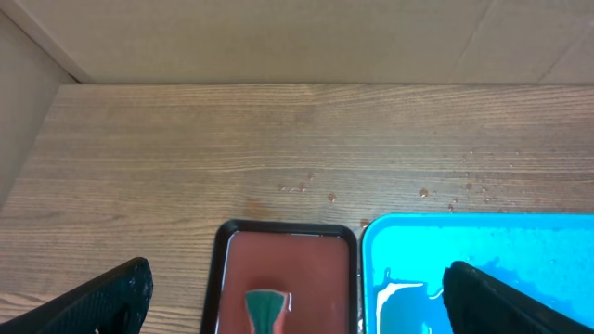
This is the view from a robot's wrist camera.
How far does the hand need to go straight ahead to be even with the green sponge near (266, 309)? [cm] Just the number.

18.5

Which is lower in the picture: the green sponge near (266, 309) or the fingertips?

The green sponge near (266, 309).

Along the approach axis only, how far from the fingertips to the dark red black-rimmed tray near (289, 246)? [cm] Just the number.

26.1

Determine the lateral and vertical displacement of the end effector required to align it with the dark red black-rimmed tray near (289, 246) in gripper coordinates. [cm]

left: 1.3 / down: 21.3

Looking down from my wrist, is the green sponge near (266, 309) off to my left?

Yep.

